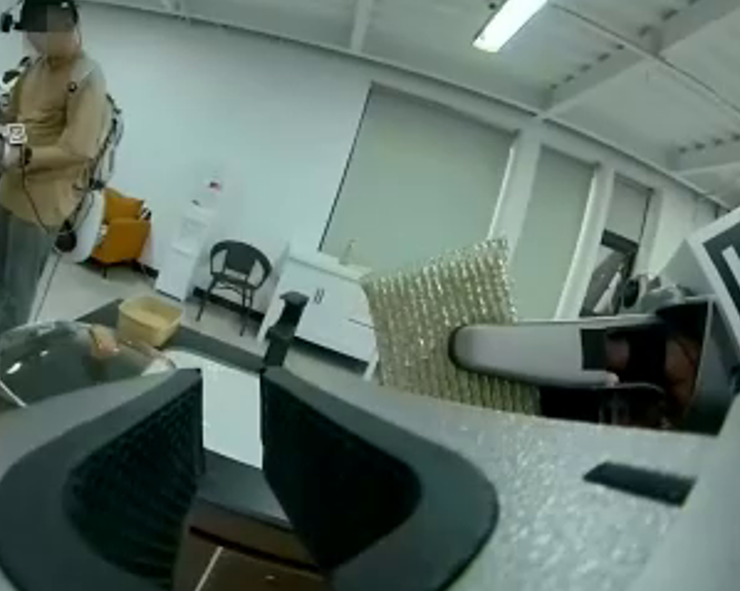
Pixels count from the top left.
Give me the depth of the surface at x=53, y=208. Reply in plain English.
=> Approximately 1006 mm.
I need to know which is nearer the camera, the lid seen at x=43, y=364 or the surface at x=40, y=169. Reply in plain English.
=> The lid seen at x=43, y=364 is closer.
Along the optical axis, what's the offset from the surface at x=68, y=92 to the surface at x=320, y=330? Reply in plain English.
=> It's 2402 mm farther away.
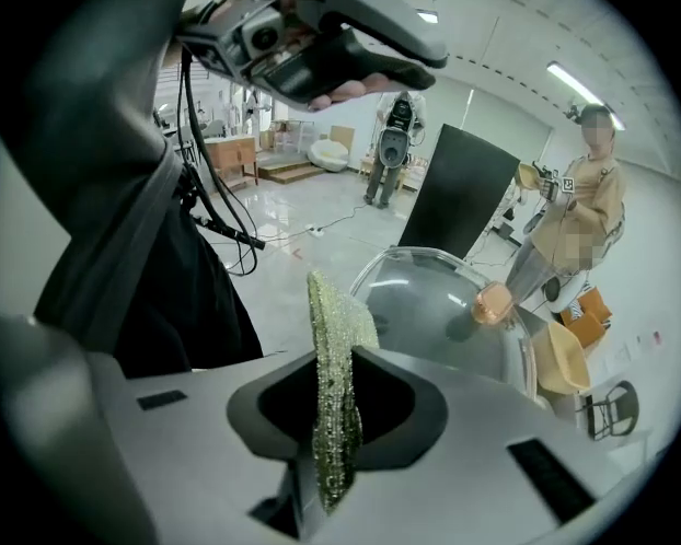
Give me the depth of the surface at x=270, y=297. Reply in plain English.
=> Approximately 1065 mm.
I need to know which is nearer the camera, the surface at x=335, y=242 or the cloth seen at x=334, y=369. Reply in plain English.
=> The cloth seen at x=334, y=369 is closer.
